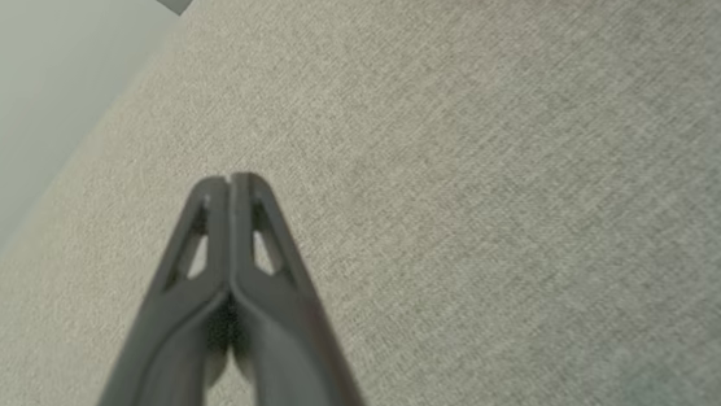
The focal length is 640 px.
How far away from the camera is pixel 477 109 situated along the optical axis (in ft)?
0.724

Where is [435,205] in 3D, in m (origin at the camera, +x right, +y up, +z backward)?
(0.022, 0.000, -0.216)

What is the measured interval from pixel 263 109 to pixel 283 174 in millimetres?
46

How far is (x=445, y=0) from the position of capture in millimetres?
252

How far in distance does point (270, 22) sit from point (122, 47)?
0.480 meters

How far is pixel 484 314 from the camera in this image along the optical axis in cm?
19.3

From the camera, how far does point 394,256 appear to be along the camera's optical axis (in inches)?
8.59

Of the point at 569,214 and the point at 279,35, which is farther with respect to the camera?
the point at 279,35

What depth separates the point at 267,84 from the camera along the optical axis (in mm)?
311

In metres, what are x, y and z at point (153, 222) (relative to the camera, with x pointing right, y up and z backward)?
(-0.107, -0.011, -0.324)

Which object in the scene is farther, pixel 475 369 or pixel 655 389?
pixel 475 369

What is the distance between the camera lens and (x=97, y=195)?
39.4 cm

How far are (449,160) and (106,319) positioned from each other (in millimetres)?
195

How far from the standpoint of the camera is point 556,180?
0.195 meters

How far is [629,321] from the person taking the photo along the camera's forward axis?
171 millimetres

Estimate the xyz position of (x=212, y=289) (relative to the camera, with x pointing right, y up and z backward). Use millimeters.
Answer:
(-19, -11, -82)

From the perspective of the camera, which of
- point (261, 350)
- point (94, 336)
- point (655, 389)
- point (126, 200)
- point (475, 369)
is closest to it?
point (261, 350)

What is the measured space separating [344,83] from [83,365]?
0.189 m

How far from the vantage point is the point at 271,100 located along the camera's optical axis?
0.301m

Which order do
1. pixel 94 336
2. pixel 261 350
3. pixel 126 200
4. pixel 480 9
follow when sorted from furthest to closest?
1. pixel 126 200
2. pixel 94 336
3. pixel 480 9
4. pixel 261 350

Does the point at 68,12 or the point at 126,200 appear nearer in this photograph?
the point at 126,200

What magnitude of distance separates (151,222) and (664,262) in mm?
237

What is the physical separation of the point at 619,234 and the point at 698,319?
2.6cm
